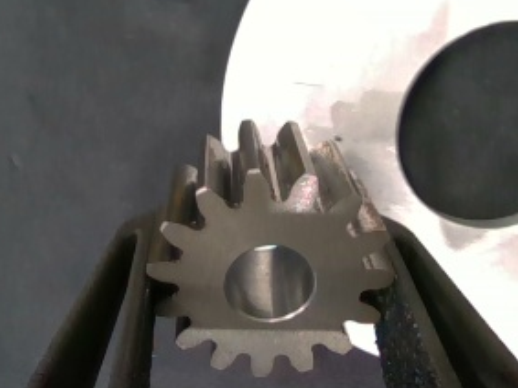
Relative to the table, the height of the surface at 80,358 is 85 mm.
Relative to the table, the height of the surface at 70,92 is 0 mm.
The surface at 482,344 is 78 mm above the table.
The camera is 157 mm above the table.
